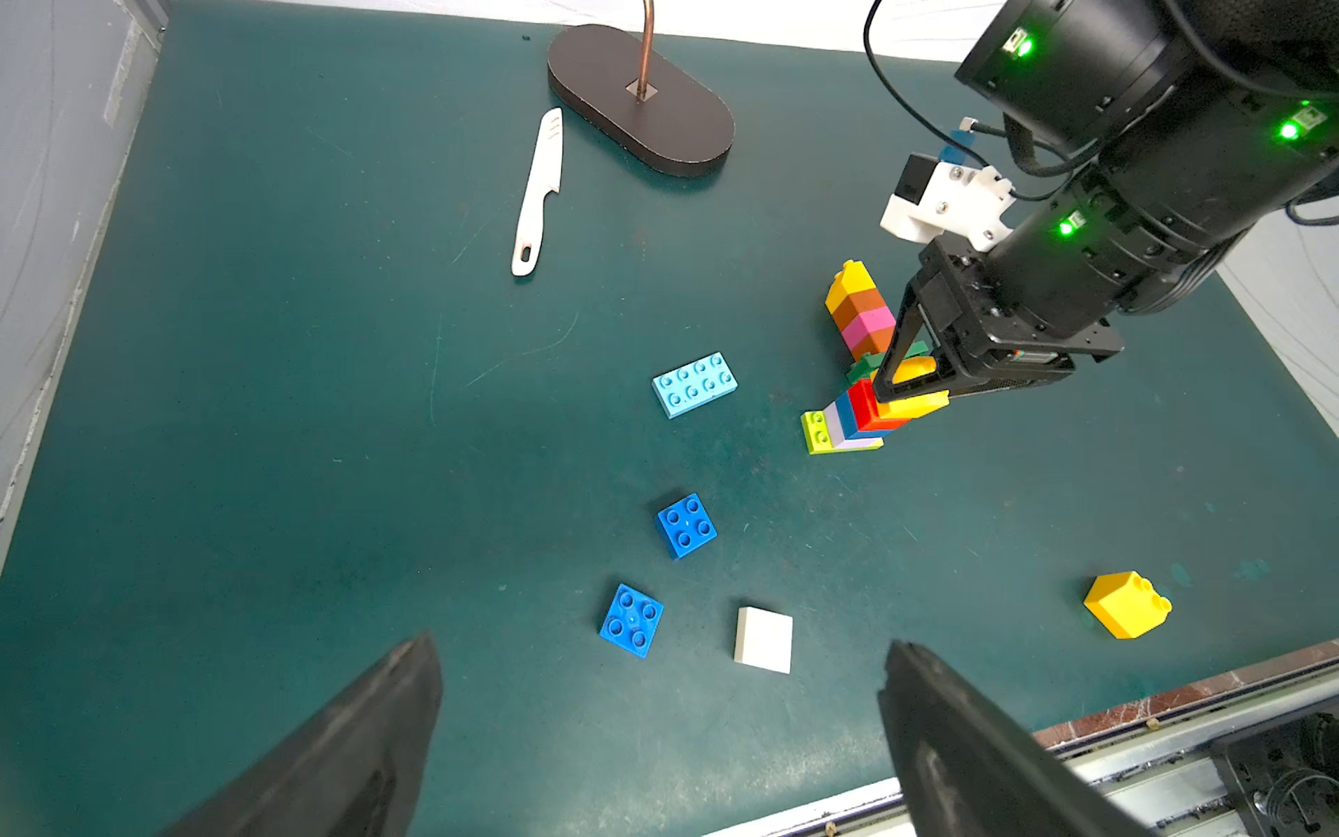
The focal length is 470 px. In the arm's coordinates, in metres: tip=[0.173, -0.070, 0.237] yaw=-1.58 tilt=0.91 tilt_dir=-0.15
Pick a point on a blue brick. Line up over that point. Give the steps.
Blue brick: pixel (634, 612)
Where the gripper would land: (602, 646)
Gap right in the picture ≈ 0.020 m
Gap up in the picture ≈ 0.019 m
Picture right, in the arm's axes = (cos(yaw), sin(yaw)) = (cos(-1.58), sin(-1.58)) = (-0.009, -1.000)
Picture up, in the arm's axes = (-sin(yaw), cos(yaw)) = (1.000, -0.009)
Move = gap right * picture right + gap up * picture up = 0.020 * (-0.009, -1.000) + 0.019 * (1.000, -0.009) = (0.019, -0.020) m
Goal = tip + move = (0.173, -0.070) + (0.019, -0.020) = (0.192, -0.090) m
Distance to move = sqrt(0.019^2 + (-0.020)^2) = 0.028 m
Lined up before moving (within 0.02 m)? 0.028 >= 0.02, so no
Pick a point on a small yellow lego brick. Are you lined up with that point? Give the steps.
Small yellow lego brick: pixel (1127, 605)
Where the gripper would land: (602, 646)
Gap right in the picture ≈ 0.383 m
Gap up in the picture ≈ 0.022 m
Picture right, in the arm's axes = (cos(yaw), sin(yaw)) = (cos(-1.58), sin(-1.58)) = (-0.009, -1.000)
Picture up, in the arm's axes = (-sin(yaw), cos(yaw)) = (1.000, -0.009)
Move = gap right * picture right + gap up * picture up = 0.383 * (-0.009, -1.000) + 0.022 * (1.000, -0.009) = (0.019, -0.383) m
Goal = tip + move = (0.173, -0.070) + (0.019, -0.383) = (0.192, -0.453) m
Distance to move = sqrt(0.019^2 + (-0.383)^2) = 0.383 m
Lined up (within 0.02 m)? 0.383 >= 0.02, so no
